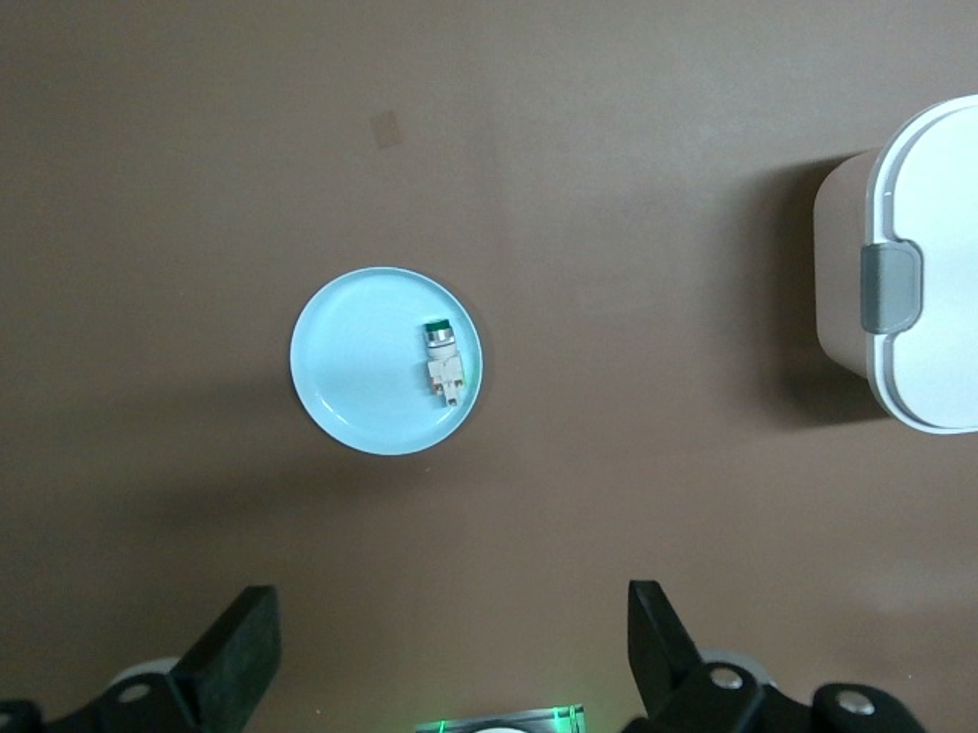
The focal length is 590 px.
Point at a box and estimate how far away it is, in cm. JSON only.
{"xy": [934, 228], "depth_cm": 40.4}
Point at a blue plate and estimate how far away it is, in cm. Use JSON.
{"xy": [352, 368], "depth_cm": 58.2}
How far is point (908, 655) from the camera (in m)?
0.652
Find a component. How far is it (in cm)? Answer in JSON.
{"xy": [443, 361], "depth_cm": 54.7}
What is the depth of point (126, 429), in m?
0.602
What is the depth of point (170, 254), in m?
0.562
